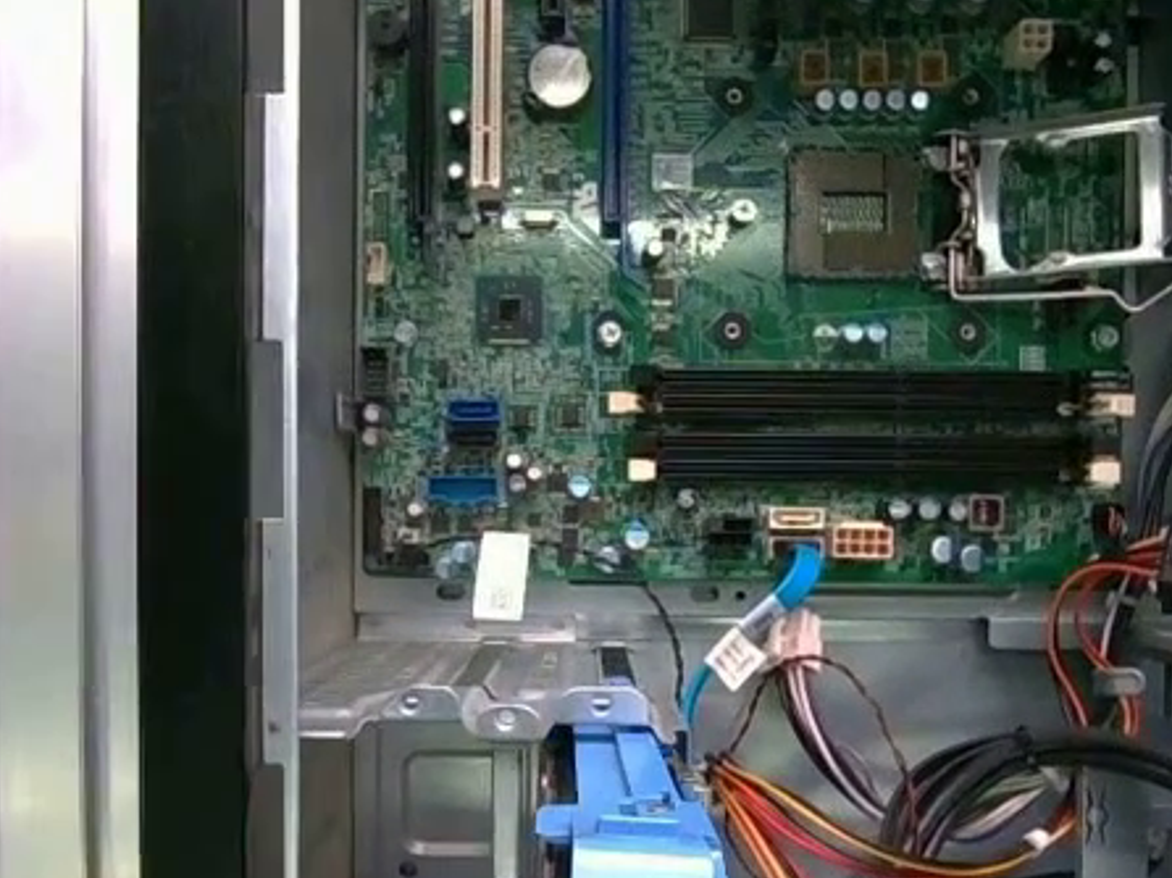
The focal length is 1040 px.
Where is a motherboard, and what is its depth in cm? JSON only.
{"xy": [671, 345], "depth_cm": 33.3}
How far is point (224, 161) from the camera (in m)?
0.180
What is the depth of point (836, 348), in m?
0.333
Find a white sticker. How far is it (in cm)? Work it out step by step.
Pixel: (500, 569)
Edge pixels: (497, 618), (506, 532)
Size in pixels = √((506 - 497)² + (618 - 532)²) = 86 px
Actual size ≈ 2.4 cm
Distance = focal length · actual size / size in pixels = 1040 · 2.4 / 86 = 29.0 cm
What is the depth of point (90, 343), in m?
0.358
